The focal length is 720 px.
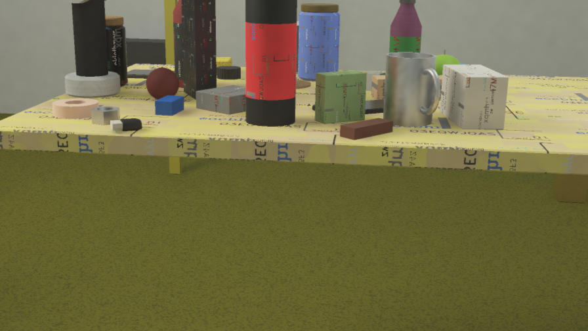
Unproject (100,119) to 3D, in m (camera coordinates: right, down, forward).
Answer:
(-0.285, -0.068, 1.068)

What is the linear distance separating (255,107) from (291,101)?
0.05 m

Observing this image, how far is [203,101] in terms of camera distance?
1.19 m

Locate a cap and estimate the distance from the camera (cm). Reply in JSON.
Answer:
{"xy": [228, 72], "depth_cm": 149.2}

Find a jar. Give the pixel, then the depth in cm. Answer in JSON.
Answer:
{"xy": [318, 39], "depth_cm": 146.3}

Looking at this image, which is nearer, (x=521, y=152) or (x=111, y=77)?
(x=521, y=152)

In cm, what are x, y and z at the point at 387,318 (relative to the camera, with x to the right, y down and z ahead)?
(27.3, 44.6, 211.5)

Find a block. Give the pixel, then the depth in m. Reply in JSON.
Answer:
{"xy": [366, 129], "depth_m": 1.015}

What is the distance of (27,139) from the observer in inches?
40.58

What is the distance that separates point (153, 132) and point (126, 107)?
198mm

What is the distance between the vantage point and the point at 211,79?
4.160ft

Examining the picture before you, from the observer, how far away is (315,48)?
146.9cm

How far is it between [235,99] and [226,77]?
1.136 ft

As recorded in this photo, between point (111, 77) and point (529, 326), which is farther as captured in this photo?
point (529, 326)

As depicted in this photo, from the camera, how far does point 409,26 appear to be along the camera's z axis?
131.7 cm

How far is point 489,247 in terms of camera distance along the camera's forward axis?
266.0 centimetres

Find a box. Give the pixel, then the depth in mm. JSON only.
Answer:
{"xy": [340, 96], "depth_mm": 1101}

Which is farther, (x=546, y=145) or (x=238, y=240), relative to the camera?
(x=238, y=240)

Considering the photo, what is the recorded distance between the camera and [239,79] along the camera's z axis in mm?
1508

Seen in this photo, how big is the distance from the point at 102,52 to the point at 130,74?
20.9 cm

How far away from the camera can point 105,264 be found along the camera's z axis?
8.062 feet
